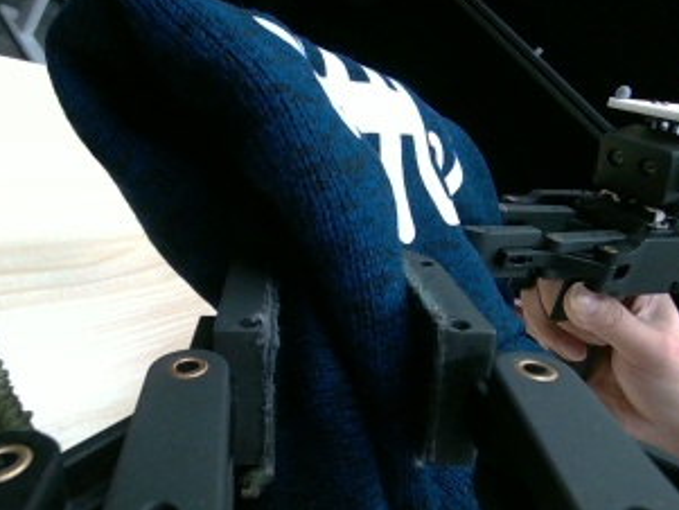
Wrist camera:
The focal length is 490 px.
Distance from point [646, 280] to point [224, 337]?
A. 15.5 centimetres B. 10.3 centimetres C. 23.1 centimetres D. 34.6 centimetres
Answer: C. 23.1 centimetres
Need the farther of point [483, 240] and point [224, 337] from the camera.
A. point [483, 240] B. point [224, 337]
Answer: A. point [483, 240]
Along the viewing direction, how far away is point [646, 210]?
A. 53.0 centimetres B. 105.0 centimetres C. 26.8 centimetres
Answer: C. 26.8 centimetres
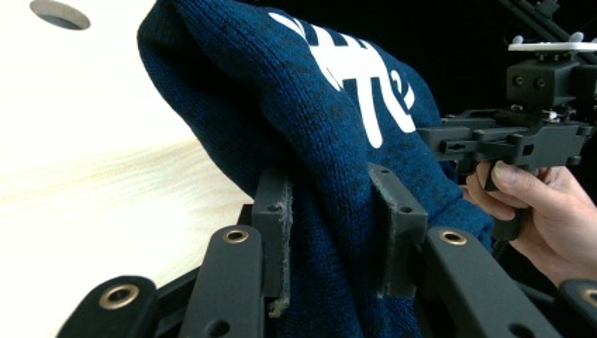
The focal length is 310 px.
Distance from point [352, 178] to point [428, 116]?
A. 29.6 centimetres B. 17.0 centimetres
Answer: B. 17.0 centimetres
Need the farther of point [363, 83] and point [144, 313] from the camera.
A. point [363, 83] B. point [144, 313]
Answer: A. point [363, 83]
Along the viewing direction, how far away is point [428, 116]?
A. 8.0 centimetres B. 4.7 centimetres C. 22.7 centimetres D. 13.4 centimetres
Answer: C. 22.7 centimetres
